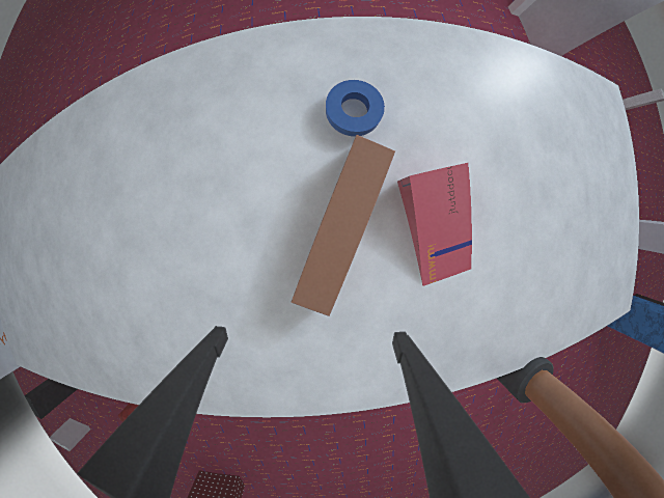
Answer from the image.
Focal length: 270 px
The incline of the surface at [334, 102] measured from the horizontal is 0°.
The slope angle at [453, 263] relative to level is 19°.
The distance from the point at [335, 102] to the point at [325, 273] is 19 centimetres.
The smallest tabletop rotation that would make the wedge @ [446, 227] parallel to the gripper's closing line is 73°.
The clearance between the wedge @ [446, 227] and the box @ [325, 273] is 2 centimetres.
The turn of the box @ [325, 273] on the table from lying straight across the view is 69°.
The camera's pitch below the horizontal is 82°.
